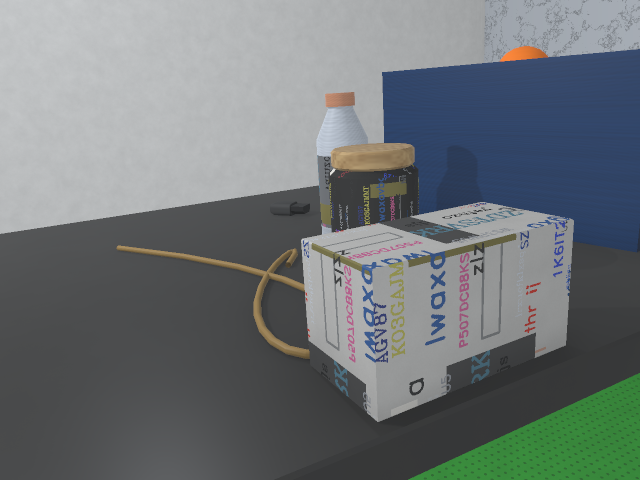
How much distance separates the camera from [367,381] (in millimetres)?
259

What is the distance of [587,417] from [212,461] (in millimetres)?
1479

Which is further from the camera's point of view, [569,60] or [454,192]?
[454,192]

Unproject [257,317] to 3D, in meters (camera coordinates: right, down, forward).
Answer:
(-0.043, 0.054, 0.376)

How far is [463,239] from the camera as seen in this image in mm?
274

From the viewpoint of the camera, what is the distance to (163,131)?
2.846 metres

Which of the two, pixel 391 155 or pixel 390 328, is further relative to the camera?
pixel 391 155

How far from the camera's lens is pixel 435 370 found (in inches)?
10.61

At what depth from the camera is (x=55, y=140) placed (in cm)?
261.2

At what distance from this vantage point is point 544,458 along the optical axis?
4.280 ft

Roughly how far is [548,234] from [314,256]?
0.414 ft

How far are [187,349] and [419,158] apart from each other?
0.393m

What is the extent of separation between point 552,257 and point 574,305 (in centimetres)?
9.9

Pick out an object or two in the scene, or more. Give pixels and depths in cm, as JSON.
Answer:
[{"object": "box", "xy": [435, 301], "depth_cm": 26.0}]

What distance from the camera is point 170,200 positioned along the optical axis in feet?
9.638

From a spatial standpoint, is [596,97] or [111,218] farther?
[111,218]

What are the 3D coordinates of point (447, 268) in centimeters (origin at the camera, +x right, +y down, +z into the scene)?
(6.1, 1.4, 25.9)

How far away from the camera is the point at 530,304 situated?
0.295m
